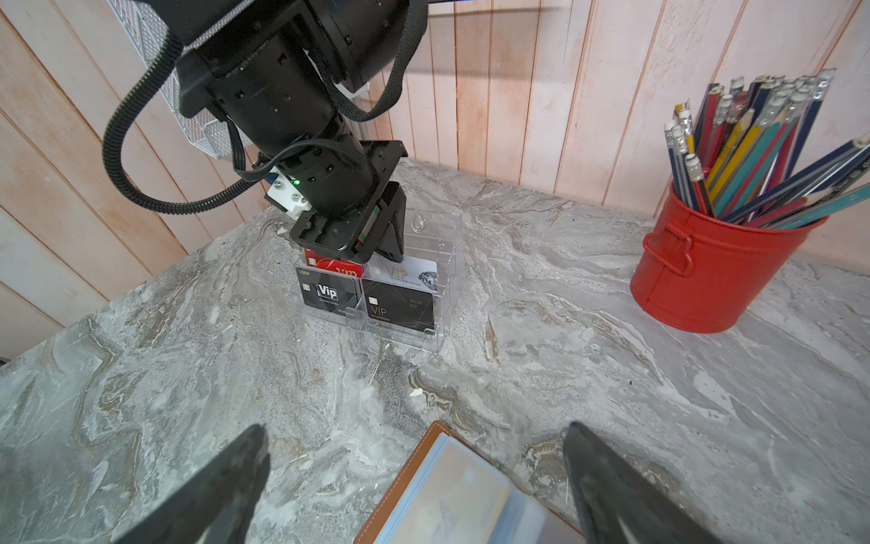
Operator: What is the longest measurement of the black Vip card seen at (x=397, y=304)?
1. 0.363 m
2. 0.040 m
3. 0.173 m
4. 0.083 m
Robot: 4.
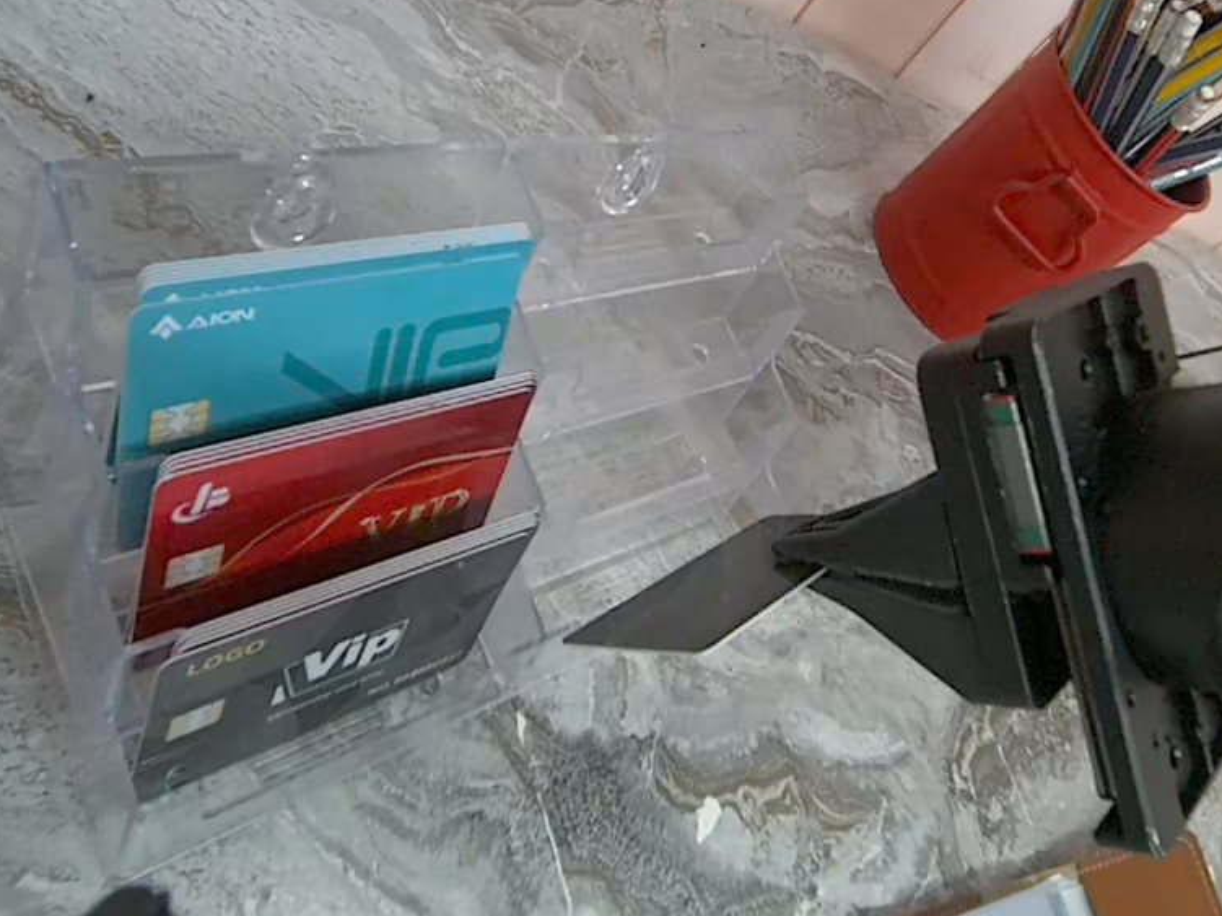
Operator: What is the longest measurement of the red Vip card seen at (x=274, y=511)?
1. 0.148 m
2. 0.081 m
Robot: 2.
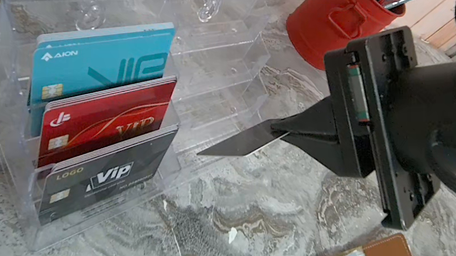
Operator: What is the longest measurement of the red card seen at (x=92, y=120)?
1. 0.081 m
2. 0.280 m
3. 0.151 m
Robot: 1.
